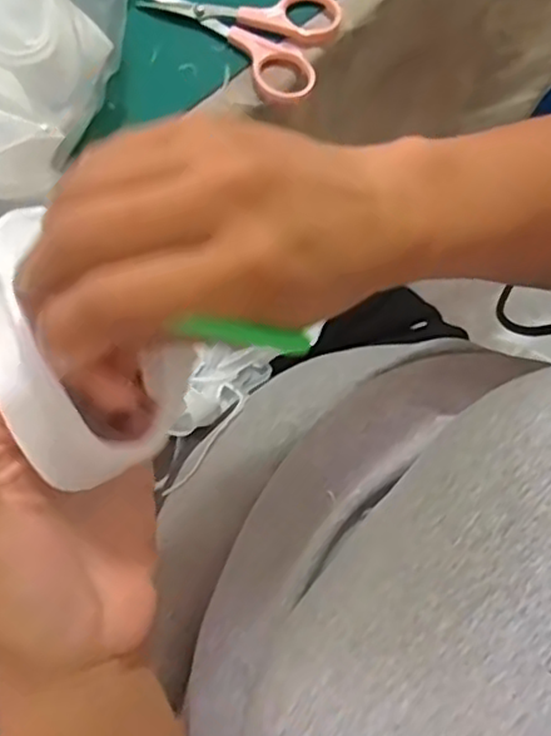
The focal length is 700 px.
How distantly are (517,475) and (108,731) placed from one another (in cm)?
16.5

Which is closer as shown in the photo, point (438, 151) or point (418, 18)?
point (438, 151)

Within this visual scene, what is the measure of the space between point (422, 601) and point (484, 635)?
0.079 feet

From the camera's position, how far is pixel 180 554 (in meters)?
0.370

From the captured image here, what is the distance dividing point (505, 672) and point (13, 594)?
14.2 centimetres

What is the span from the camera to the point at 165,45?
1.271 ft

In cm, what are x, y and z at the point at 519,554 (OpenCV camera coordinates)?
(7.6, 5.8, 21.6)

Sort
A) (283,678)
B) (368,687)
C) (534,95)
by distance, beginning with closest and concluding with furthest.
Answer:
(368,687) → (283,678) → (534,95)

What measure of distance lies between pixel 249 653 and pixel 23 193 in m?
0.234

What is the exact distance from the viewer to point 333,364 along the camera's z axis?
0.420 metres

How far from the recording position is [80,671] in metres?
0.227

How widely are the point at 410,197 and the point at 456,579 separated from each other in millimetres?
129

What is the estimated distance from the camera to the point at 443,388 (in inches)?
13.80

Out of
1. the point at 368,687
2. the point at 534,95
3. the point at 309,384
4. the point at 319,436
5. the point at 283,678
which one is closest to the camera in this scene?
the point at 368,687

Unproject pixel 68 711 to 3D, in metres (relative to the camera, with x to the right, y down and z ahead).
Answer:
(-0.067, 0.111, 0.226)

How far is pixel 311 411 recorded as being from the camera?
0.384 m

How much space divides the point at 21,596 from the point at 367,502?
0.493 ft

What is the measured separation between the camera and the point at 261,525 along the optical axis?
33.9 centimetres

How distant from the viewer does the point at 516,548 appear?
0.218 meters

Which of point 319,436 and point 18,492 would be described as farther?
point 319,436

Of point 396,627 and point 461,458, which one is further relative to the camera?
point 461,458

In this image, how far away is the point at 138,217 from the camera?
0.611 ft

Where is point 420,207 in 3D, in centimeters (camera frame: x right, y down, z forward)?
(5.0, -5.6, 24.3)
